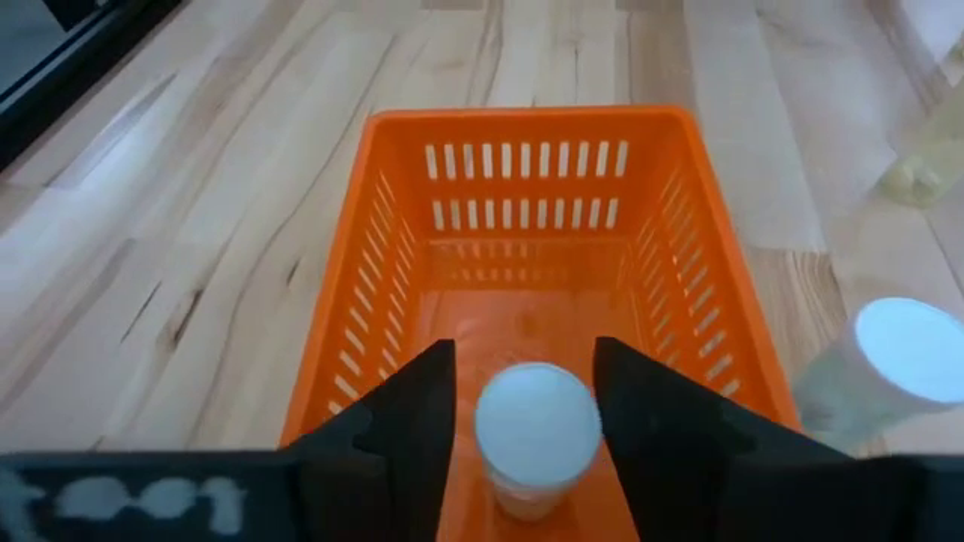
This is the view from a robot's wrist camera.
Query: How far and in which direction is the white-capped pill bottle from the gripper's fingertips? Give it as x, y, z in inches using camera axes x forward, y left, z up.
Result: (-1.0, 0.1, -0.3)
